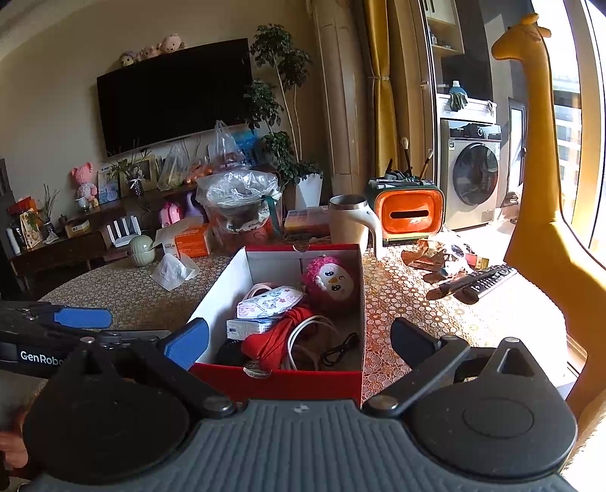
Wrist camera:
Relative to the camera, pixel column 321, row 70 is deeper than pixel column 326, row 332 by 1.31 m.
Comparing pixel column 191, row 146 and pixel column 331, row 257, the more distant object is pixel column 191, row 146.
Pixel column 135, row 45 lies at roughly 1.44 m from the camera.
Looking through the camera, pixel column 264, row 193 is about 0.69 m away.
